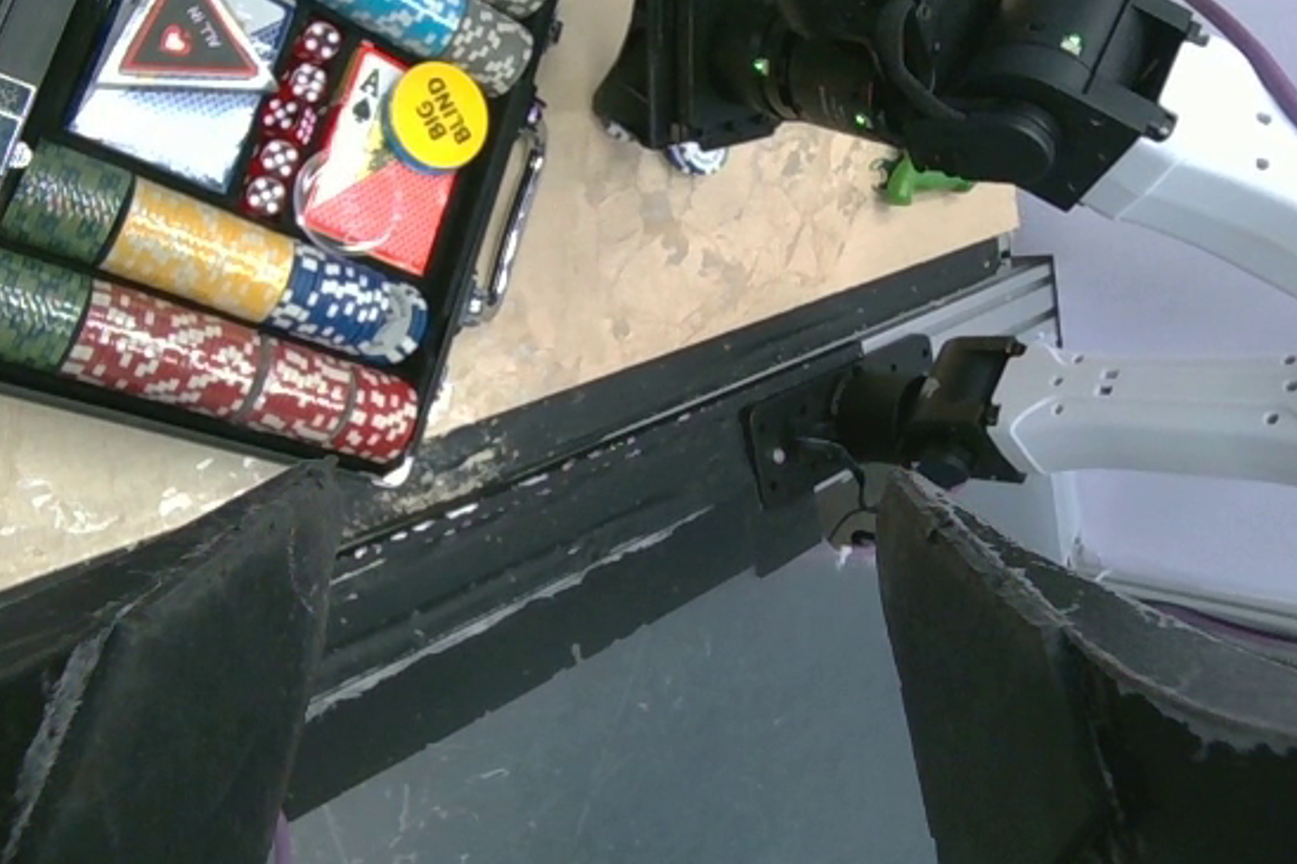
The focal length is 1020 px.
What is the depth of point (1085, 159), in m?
0.38
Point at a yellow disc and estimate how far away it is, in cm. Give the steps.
Pixel: (436, 117)
Opposite edges: (436, 62), (436, 171)
Span in the image = 171 − 62 = 109 px
Physical span ≈ 5.1 cm
Depth = focal length × physical span ÷ span in the image = 1020 × 5.1 ÷ 109 = 47.7 cm
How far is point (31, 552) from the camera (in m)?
0.41
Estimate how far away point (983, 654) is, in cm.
9.9
